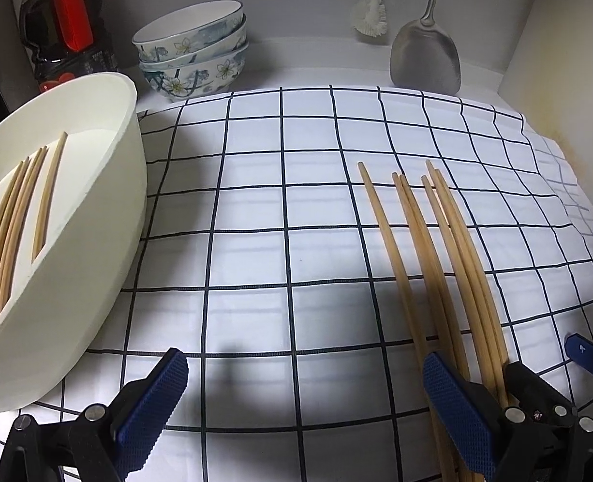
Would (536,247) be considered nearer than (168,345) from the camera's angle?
No

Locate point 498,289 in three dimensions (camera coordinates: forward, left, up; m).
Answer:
(0.168, -0.138, -0.030)

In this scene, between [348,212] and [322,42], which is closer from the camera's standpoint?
[348,212]

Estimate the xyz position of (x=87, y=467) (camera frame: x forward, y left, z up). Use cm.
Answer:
(3.9, 4.8, -4.9)

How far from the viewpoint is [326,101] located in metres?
0.26

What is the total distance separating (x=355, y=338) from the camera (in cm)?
15.0

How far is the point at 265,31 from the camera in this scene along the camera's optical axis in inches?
12.27

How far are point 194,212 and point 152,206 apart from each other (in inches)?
1.43

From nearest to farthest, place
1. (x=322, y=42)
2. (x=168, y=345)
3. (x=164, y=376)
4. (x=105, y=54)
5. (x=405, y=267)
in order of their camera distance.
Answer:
(x=164, y=376) → (x=168, y=345) → (x=405, y=267) → (x=105, y=54) → (x=322, y=42)

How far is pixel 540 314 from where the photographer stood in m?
0.15

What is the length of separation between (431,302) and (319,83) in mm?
284

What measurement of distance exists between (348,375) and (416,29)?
350 millimetres

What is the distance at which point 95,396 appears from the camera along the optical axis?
0.398 ft

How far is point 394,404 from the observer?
12.8 cm

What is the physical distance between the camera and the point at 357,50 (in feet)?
1.10

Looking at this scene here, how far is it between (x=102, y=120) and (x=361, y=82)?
11.61 inches

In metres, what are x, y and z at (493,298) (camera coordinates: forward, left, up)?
(0.164, -0.131, -0.035)

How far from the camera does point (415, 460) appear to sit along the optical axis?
109 millimetres

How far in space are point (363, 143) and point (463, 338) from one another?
175 millimetres

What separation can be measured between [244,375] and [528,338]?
183mm

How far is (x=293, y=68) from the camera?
0.35 meters

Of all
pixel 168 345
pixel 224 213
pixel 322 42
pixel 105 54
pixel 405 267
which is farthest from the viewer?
pixel 322 42

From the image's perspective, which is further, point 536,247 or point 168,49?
point 168,49
